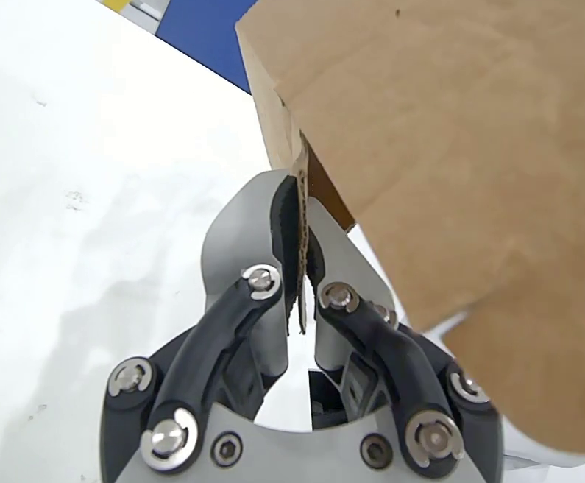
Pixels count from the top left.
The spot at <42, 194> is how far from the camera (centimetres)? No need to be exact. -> 33 cm from the camera.
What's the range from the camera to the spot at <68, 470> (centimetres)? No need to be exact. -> It's about 24 cm away.
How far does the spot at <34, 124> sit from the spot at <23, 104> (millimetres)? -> 31 mm
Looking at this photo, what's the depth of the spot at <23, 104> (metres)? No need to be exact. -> 0.37 m or so.
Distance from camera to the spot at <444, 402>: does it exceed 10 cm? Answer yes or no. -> No.
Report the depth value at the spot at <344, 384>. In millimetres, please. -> Roughly 94 mm.
